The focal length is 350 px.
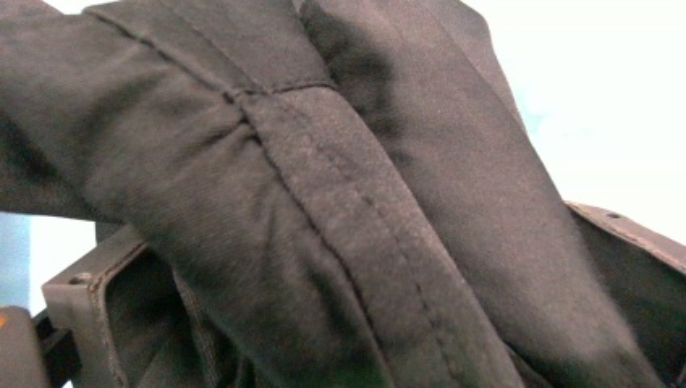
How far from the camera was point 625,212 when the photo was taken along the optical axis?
0.15 metres

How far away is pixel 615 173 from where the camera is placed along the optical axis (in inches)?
6.31

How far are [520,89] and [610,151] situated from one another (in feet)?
0.17

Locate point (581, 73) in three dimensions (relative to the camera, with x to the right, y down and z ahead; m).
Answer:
(0.124, -0.062, 0.179)

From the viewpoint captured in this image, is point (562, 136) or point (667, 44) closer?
point (562, 136)

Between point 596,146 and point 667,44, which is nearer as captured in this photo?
point 596,146

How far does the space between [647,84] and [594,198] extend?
81 mm

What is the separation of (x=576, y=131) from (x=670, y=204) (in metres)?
0.05

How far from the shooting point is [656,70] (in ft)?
0.61

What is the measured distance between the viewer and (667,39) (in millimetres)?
195

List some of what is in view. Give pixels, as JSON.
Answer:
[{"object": "cloth", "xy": [324, 201]}]

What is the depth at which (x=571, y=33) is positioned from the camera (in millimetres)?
188

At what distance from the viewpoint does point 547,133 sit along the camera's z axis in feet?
0.54

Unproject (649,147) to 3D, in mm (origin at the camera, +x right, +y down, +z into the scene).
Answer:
(149, -22, 168)

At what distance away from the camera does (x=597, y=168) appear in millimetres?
160

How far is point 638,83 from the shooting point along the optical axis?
0.596 feet
